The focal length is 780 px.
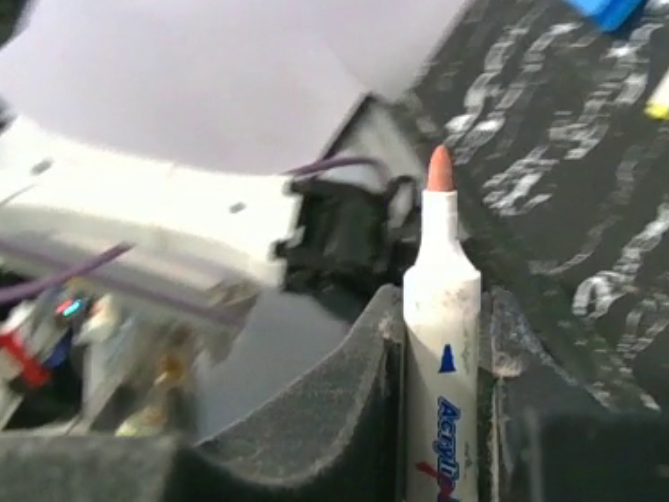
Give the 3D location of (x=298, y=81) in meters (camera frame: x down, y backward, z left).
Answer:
(-0.173, -0.809, 0.033)

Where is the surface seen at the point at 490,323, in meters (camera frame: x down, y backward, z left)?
(0.011, -0.118, -0.024)

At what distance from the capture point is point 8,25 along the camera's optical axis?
0.33 m

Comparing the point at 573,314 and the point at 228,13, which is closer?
the point at 573,314

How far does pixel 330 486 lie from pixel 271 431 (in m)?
0.02

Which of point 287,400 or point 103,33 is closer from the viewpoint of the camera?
point 287,400

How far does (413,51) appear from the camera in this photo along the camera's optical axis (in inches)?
32.09

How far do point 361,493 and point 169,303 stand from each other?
2.666ft

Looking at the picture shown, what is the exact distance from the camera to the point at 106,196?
1.715 feet

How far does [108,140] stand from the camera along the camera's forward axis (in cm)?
80.4

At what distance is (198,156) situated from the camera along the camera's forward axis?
32.83 inches

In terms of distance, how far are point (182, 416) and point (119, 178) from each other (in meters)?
0.46

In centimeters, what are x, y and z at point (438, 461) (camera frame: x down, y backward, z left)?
(3.2, -11.9, -1.6)

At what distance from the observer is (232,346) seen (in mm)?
904

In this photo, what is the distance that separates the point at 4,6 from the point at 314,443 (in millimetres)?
287

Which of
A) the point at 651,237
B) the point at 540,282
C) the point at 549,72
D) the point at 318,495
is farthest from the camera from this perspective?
the point at 549,72

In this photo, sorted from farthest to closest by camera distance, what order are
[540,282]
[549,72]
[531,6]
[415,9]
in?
[415,9] > [531,6] > [549,72] > [540,282]

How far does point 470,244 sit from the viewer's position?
60.8 centimetres

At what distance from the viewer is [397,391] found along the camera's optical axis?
0.11m

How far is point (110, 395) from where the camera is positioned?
42.34 inches

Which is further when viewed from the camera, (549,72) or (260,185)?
(549,72)

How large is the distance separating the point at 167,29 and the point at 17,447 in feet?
2.50

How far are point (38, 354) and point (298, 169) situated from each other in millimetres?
763
